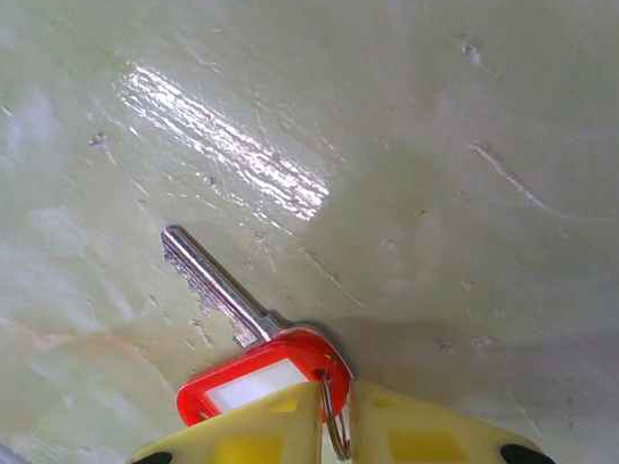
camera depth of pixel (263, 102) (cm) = 8.0
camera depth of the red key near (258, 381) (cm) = 10.4
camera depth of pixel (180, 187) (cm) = 9.2
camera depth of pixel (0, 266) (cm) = 11.6
